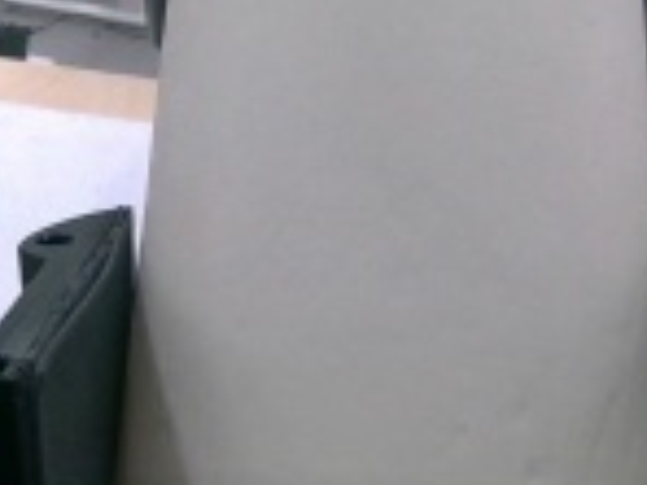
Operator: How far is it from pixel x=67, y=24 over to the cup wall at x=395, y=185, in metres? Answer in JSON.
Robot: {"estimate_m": 2.695}
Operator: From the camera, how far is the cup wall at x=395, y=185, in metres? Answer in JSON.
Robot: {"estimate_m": 0.092}
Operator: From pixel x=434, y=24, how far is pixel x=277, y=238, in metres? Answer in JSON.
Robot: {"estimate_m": 0.026}
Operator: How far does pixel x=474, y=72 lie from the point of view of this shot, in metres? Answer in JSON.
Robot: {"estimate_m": 0.093}
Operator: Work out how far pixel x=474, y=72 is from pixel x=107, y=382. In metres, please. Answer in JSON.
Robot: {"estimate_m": 0.047}
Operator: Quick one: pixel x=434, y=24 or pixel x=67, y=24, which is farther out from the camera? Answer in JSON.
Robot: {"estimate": "pixel x=67, y=24"}
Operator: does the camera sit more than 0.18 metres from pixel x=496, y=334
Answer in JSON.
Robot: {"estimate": false}
